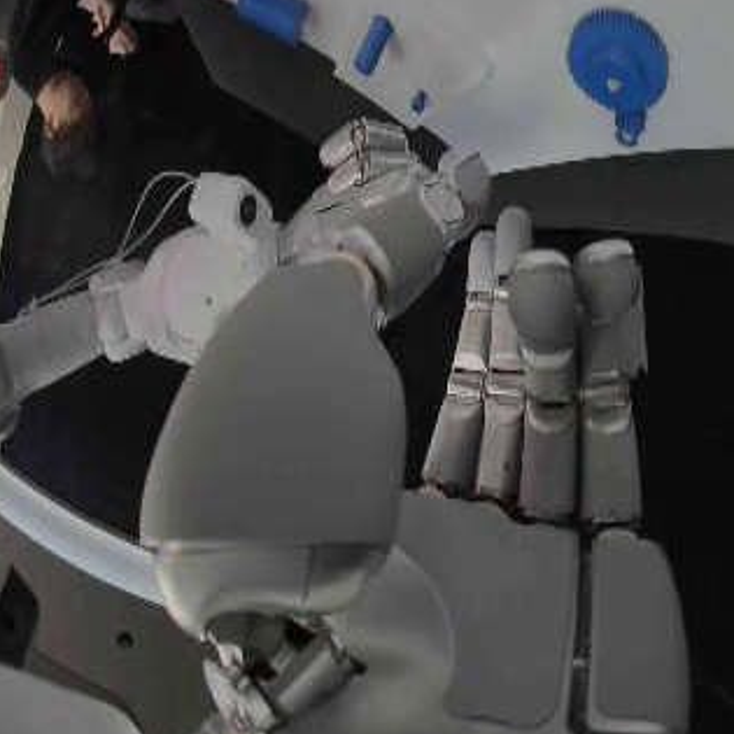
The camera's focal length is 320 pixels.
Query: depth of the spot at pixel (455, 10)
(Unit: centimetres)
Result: 14.7cm
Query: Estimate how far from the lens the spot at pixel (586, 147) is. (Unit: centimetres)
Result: 19.4cm
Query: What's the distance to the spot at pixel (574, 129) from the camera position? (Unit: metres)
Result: 0.185m
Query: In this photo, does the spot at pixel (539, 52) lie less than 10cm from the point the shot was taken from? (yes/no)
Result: No
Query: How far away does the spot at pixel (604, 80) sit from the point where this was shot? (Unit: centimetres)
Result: 11.0cm
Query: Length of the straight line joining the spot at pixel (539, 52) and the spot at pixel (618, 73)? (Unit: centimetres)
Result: 6.5cm
